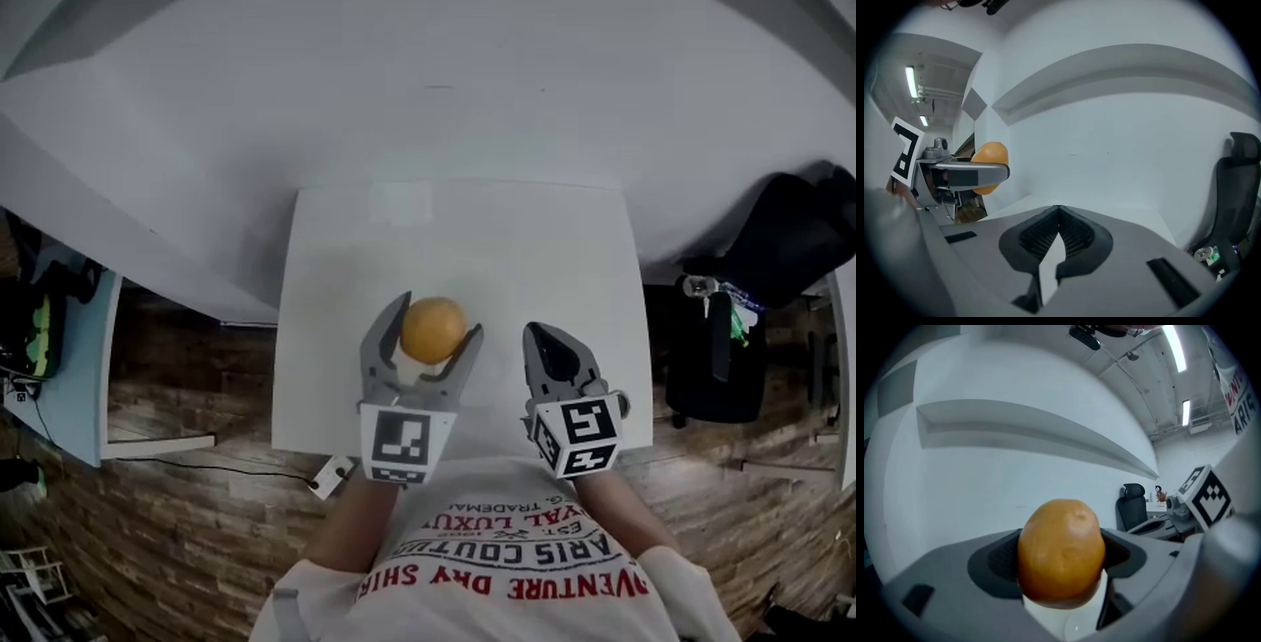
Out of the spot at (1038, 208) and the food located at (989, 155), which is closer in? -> The food located at (989, 155).
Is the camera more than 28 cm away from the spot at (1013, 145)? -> Yes.
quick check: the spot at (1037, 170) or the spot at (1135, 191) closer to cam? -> The spot at (1135, 191).
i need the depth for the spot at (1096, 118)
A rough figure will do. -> 40 cm.
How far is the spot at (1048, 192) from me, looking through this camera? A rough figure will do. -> 57 cm.
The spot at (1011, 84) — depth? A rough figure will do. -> 44 cm.
